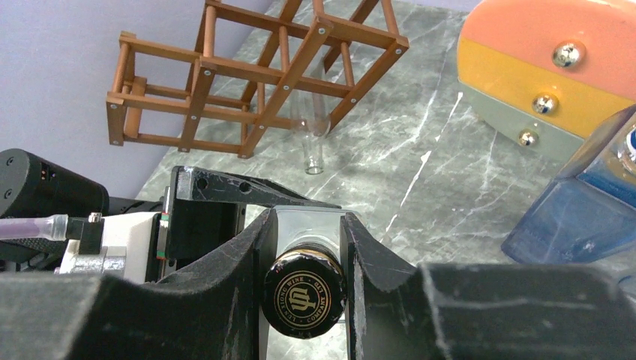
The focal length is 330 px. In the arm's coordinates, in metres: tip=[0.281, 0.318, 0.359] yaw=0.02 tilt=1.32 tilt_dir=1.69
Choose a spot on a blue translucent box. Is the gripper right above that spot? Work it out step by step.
Blue translucent box: pixel (577, 202)
Going straight down, the gripper lands at: (407, 291)
Offset right in the picture ≈ 0.140 m
Offset up in the picture ≈ 0.027 m
Picture right, in the arm's axes = (cos(yaw), sin(yaw)) = (cos(0.02), sin(0.02)) = (1.000, 0.020)
Picture up, in the arm's axes = (-sin(yaw), cos(yaw)) = (-0.020, 1.000)
Move = offset right * picture right + offset up * picture up = 0.140 * (1.000, 0.020) + 0.027 * (-0.020, 1.000) = (0.139, 0.030) m
New position = tip + move = (0.281, 0.318) + (0.139, 0.030) = (0.420, 0.348) m
Length of the move = sqrt(0.139^2 + 0.030^2) = 0.142 m
Lined up (within 0.02 m)? 0.142 >= 0.02, so no
